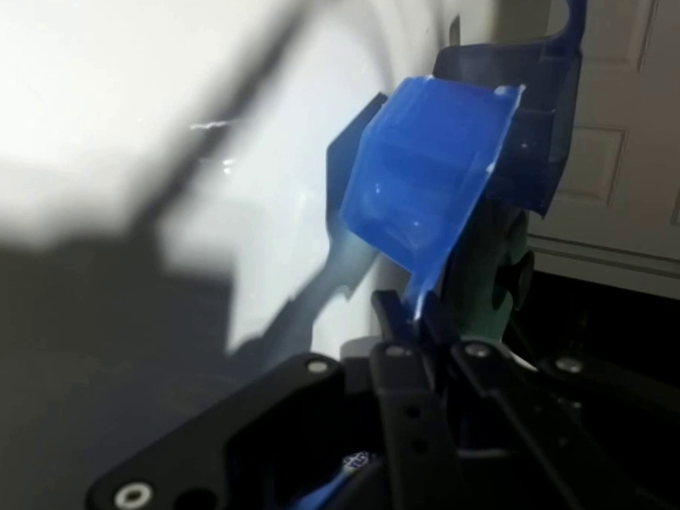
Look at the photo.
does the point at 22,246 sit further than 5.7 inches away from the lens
No
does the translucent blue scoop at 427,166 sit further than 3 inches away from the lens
Yes
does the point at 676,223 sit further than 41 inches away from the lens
Yes
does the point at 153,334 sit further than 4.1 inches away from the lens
Yes
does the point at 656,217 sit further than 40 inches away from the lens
Yes
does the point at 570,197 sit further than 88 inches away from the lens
No
